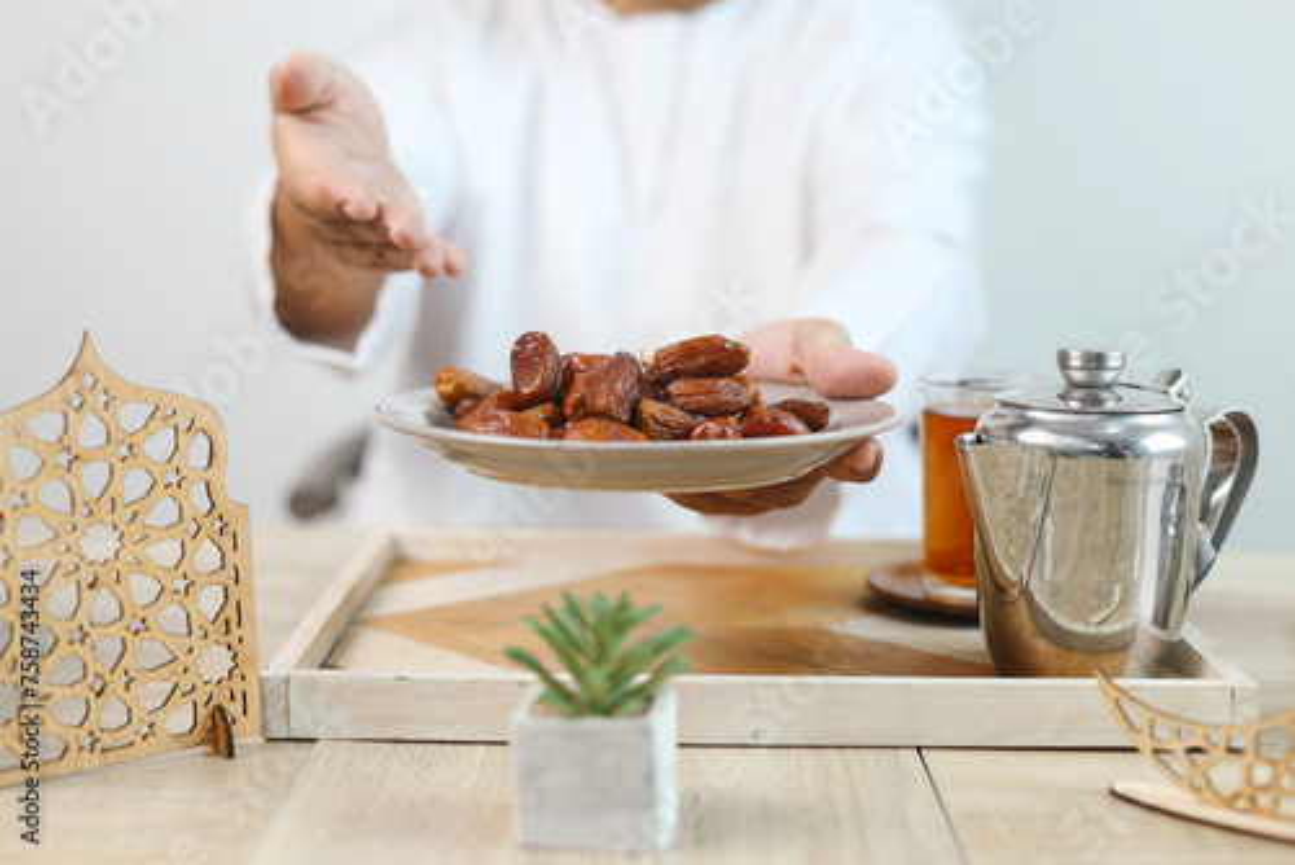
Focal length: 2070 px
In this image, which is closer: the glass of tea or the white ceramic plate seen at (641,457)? The white ceramic plate.
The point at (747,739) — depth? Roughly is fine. 80 cm.
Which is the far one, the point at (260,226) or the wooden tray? The point at (260,226).
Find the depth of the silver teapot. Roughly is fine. 81 cm.
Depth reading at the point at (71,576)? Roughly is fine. 77 cm.
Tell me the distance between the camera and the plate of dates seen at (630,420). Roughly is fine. 86 cm.
